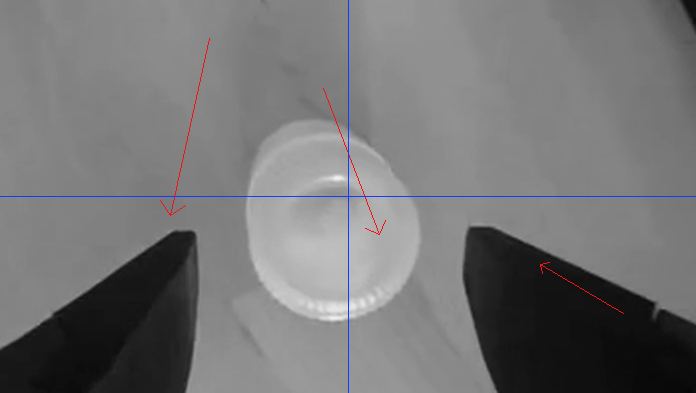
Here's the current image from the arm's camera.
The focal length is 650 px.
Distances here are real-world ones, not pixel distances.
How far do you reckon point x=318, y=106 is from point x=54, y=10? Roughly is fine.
0.08 m
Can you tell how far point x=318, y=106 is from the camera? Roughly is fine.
0.18 m
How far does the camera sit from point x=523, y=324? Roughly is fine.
0.09 m
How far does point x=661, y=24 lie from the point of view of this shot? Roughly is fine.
0.18 m
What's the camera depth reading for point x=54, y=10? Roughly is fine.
0.16 m
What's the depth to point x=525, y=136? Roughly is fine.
0.19 m
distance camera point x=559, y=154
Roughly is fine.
0.19 m
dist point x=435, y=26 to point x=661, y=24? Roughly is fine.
0.06 m
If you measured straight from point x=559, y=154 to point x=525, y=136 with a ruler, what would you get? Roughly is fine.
0.01 m
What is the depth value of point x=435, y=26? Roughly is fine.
0.18 m
